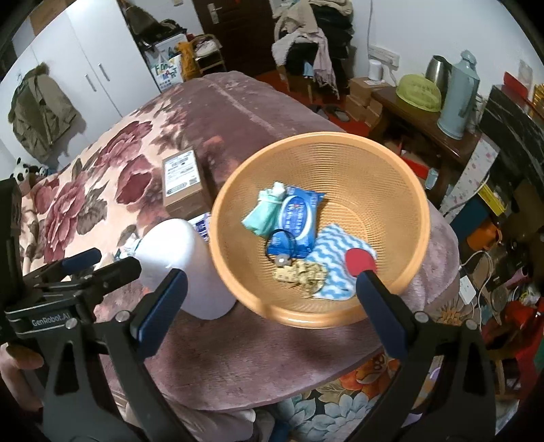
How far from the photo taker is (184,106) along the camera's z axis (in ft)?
2.33

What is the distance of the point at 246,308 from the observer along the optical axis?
0.29 metres

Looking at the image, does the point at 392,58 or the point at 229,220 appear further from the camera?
the point at 392,58

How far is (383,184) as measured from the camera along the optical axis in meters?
0.27

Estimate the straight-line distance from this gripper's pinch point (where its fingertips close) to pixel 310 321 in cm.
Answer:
8.2

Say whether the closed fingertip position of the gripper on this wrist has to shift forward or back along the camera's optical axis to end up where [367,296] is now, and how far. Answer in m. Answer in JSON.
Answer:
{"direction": "back", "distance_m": 0.036}

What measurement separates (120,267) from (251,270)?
17.8cm

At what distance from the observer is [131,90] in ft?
3.96

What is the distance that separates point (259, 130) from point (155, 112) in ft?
2.27

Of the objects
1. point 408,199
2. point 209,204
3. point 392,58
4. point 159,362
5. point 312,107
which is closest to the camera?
point 408,199

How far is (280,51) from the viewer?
1187 millimetres

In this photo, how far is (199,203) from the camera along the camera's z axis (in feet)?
1.27

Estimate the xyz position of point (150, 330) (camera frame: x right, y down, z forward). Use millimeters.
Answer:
(-47, 46, 65)

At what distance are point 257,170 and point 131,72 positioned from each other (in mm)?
1698

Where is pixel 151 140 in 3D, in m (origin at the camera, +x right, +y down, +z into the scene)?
(-0.434, -0.283, 0.653)

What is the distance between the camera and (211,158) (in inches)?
20.27

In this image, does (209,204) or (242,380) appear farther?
(209,204)

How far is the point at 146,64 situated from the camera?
1.13 meters

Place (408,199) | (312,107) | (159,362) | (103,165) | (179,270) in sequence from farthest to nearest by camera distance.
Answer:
(312,107) → (103,165) → (159,362) → (408,199) → (179,270)

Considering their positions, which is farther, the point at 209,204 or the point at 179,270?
the point at 209,204

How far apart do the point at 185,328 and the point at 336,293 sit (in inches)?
9.72

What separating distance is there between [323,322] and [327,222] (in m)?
0.19

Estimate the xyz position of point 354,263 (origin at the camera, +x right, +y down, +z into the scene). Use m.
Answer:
(0.109, 0.060, 0.248)

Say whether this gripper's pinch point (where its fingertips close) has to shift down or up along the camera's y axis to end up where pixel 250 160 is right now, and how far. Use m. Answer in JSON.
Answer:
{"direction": "up", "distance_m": 0.124}

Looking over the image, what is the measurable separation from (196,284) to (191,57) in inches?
71.56

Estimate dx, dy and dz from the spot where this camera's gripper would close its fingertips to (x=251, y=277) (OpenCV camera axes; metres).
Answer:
(-0.023, 0.043, 0.135)

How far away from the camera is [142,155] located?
60.9 cm
